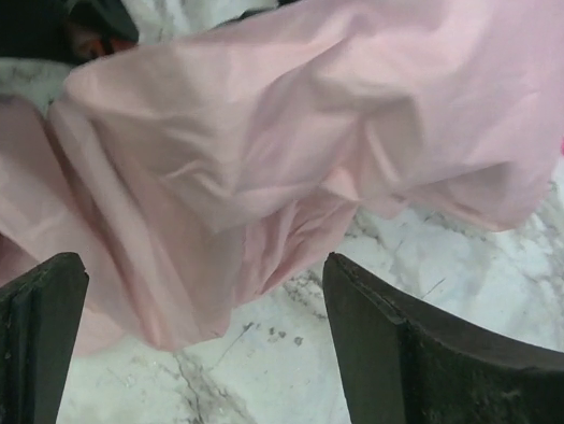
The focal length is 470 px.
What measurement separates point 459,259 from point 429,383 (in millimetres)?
278

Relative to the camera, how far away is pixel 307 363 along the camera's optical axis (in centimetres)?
32.0

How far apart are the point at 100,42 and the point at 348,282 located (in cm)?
19.5

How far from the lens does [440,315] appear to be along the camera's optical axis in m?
0.10

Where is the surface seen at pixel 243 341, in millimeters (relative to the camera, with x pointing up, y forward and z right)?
(-86, 310, -27)

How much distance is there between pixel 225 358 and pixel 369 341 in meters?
0.22

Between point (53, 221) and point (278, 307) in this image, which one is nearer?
point (53, 221)

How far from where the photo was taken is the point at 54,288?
115mm

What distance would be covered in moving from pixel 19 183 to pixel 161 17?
0.17 metres

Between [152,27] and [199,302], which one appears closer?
[199,302]

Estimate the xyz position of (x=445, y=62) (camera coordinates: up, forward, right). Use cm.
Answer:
(3.8, 12.5, 4.1)

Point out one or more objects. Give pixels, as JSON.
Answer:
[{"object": "pink fabric", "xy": [276, 157]}]

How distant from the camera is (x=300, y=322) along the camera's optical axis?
0.32 meters

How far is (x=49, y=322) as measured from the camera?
11.2 cm

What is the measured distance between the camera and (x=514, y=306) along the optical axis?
1.142ft

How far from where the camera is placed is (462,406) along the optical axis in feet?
0.22

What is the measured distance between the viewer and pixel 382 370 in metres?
0.10
